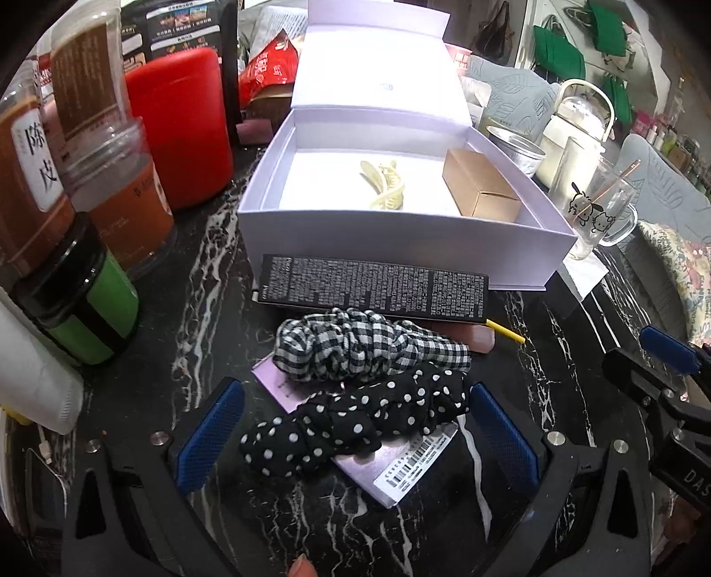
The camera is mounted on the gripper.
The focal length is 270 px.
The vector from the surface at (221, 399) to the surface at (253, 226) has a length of 8.4 cm.
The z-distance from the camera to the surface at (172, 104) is 13.7 cm.
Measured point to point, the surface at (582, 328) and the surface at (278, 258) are 23.2 cm apart.
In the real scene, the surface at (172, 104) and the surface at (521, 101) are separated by 73.5 cm, point to point.
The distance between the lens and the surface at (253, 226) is 12.8 cm.
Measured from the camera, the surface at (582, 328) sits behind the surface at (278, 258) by 3.1 cm.
